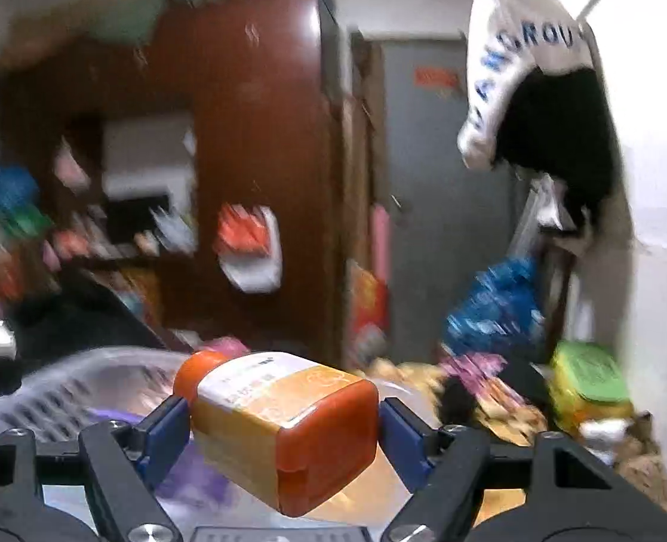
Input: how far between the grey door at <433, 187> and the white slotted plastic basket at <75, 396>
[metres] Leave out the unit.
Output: 2.44
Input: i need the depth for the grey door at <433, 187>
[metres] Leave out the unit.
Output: 2.53
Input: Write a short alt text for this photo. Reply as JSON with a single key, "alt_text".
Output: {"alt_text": "A gripper holding an orange bottle with a white and orange label in a cluttered room"}
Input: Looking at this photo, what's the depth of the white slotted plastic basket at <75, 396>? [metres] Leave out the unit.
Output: 0.30
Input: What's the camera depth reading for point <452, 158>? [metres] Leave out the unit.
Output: 2.49
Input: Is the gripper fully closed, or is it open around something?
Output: Partly open, around a bottle
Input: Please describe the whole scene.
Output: A two-jawed gripper holds an orange bottle in front of a pale plastic basket. Behind it is a cluttered room with a dark reddish-brown wardrobe, a grey door and piles of bags and fabric. A black and white garment with lettering hangs at the upper right.
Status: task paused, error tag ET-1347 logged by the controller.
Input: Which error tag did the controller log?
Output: ET-1347
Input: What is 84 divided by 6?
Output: 14
